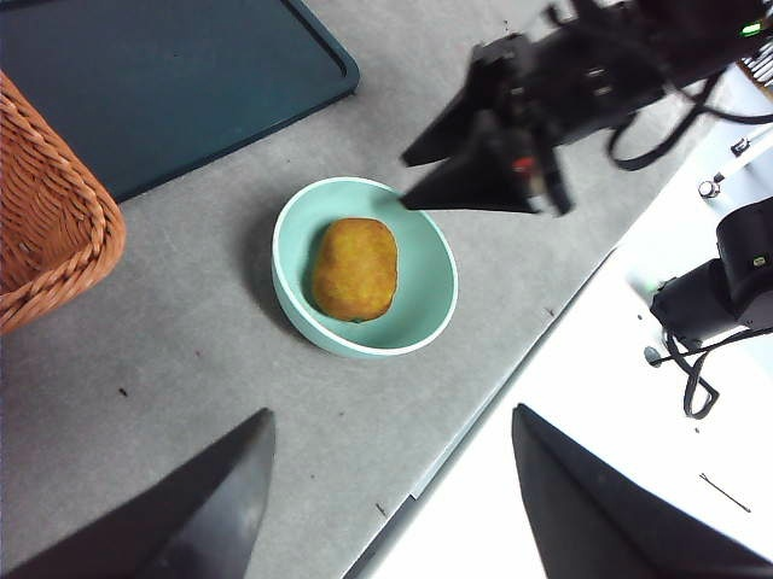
Q1. State whether the brown wicker basket at (63, 229) appears left or right of the gripper. Use a full sentence.
A1. The side of the gripper that the brown wicker basket at (63, 229) is on is the left.

Q2. Which side of the fingers is the bowl at (419, 314) on, and how far over in centimetres? Use a full sentence.
A2. For the fingers to line up with the bowl at (419, 314), the hand should shift 1.5 cm right.

Q3. Distance of the bowl at (419, 314) from the lens in centimetres? Use a full sentence.
A3. From where the picture was taken, the bowl at (419, 314) is about 35.8 cm away.

Q4. What is the depth gap between the gripper fingertips and the brown wicker basket at (63, 229), along the approach direction only in centimetres? Use a full sentence.
A4. Projected onto the approach axis, the distance from the fingertips to the brown wicker basket at (63, 229) comes to 16.0 cm.

